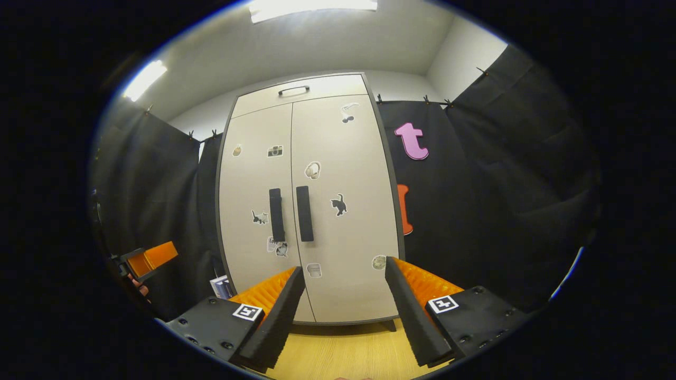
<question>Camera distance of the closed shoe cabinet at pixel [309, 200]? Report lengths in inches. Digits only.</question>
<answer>16.8</answer>
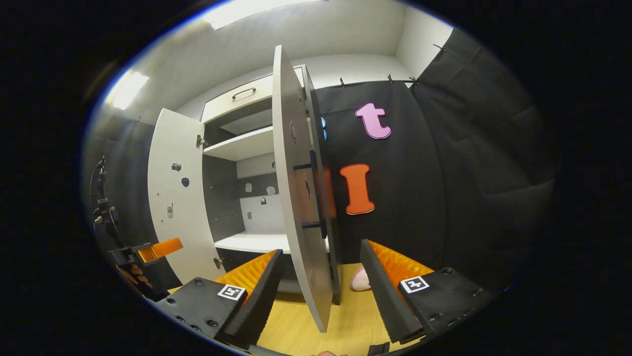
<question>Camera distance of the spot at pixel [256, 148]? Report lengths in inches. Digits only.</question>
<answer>17.0</answer>
